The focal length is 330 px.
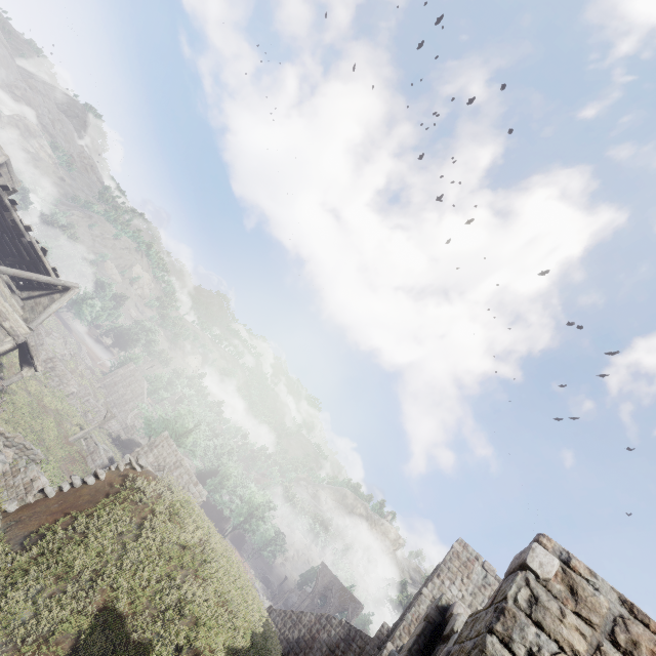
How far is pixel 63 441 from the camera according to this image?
24.9 m

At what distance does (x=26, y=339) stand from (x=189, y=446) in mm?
25581

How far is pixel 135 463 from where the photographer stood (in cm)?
980

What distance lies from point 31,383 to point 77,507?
24493mm

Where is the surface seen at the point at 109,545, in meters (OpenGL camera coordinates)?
(-5.02, -5.00, -7.52)

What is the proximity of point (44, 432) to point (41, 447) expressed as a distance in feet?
11.4

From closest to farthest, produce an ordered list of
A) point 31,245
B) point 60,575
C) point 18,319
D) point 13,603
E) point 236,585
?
point 13,603 → point 60,575 → point 236,585 → point 18,319 → point 31,245

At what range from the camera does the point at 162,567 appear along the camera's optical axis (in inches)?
294

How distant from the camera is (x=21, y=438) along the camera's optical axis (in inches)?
494

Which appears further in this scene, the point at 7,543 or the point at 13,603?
the point at 7,543

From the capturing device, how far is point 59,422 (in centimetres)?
2625

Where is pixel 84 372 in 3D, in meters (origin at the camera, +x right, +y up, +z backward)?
(-36.30, -6.65, -48.91)

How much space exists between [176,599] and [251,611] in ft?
7.92

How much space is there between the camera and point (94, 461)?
86.5ft

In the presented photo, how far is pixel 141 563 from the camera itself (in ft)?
24.6

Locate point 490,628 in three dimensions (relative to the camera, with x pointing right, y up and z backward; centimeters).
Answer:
(143, -265, -289)

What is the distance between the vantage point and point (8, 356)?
25953mm

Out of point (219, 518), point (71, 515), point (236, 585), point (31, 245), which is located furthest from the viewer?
point (219, 518)

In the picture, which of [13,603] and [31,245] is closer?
[13,603]

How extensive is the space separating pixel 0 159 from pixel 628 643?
42.0 m

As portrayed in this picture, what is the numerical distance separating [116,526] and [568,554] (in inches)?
367

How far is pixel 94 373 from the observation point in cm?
6241

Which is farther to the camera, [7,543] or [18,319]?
[18,319]
